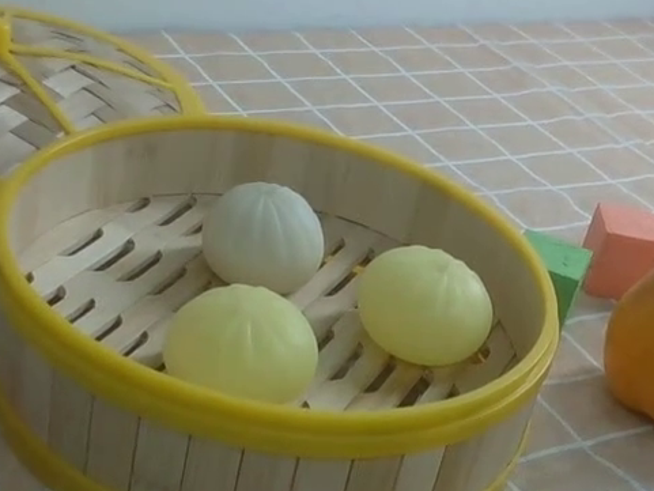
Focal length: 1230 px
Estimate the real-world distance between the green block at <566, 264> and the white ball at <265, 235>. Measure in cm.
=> 16.4 cm
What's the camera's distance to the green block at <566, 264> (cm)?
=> 57.7 cm
